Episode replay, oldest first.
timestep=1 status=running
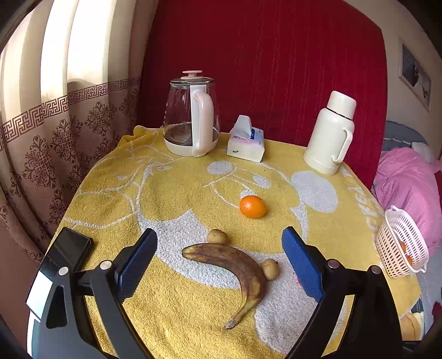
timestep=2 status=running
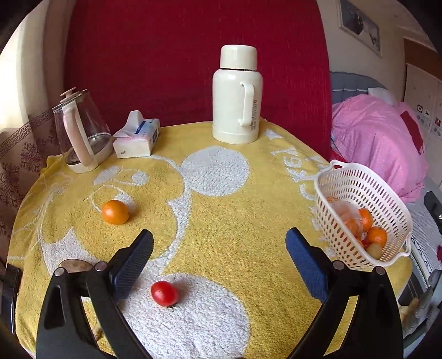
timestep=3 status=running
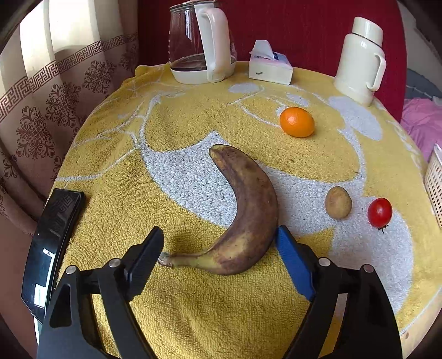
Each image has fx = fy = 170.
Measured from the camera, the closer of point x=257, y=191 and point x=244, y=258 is point x=244, y=258.
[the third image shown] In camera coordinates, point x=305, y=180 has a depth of 0.15m.
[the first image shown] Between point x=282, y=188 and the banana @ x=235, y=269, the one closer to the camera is the banana @ x=235, y=269.
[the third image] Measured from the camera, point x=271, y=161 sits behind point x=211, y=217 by 0.03m.
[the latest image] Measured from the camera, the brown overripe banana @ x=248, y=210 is 0.11m away.
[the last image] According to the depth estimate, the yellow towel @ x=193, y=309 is 0.09m from the camera.
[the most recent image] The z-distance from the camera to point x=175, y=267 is 0.11m.
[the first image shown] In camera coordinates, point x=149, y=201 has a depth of 0.27m.
